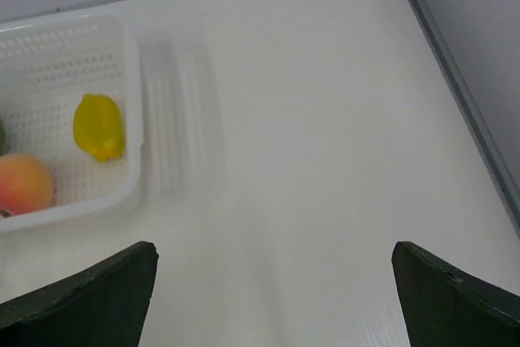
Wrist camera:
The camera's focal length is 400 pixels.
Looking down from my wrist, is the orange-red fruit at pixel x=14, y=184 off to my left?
Yes

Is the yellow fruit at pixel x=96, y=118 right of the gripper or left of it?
My answer: left.

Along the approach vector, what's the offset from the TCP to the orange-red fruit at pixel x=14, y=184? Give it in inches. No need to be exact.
8 in or so.

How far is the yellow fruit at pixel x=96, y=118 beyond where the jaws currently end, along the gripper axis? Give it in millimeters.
Around 295 mm forward.

